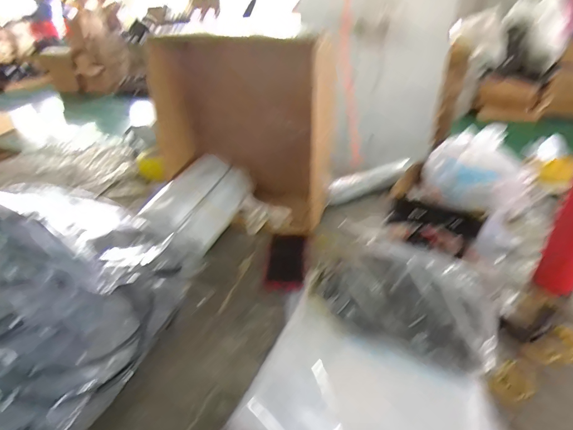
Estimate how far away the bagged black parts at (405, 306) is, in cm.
57.9
